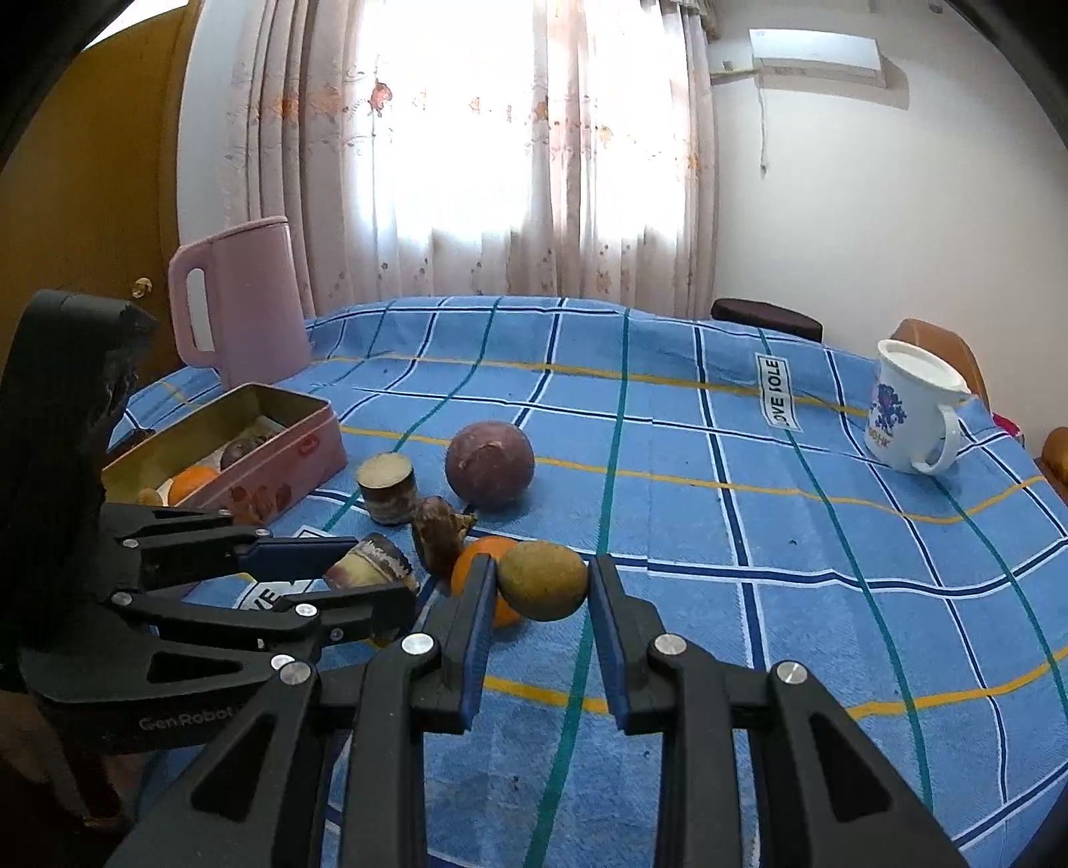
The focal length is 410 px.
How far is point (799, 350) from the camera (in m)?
0.358
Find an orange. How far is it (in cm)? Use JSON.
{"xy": [194, 477], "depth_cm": 19.9}
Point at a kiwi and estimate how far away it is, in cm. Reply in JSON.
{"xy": [543, 583], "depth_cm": 10.8}
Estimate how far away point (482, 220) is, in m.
1.195
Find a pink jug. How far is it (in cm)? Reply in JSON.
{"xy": [246, 263], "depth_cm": 35.9}
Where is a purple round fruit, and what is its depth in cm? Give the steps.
Pixel: (491, 456)
Endpoints: (445, 465), (534, 465)
Size in pixels = 534 - 445 = 89 px
Actual size ≈ 4.9 cm
Depth = focal length · actual size / size in pixels = 410 · 4.9 / 89 = 22.6 cm
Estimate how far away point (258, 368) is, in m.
0.424
